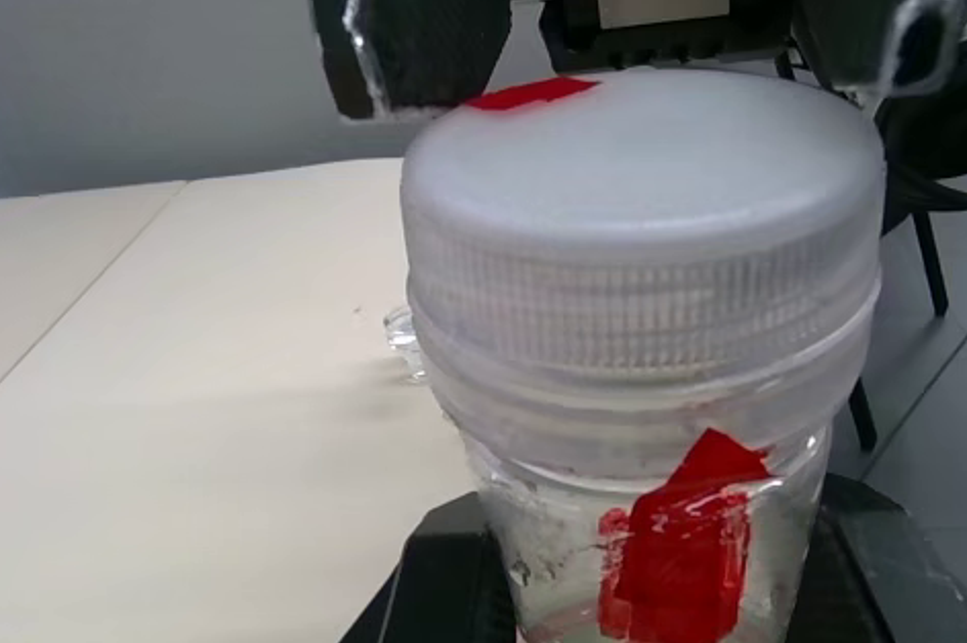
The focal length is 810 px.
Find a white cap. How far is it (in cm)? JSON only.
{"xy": [642, 246], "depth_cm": 5.3}
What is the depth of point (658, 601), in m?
0.07
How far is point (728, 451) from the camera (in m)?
0.06
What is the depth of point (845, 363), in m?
0.06
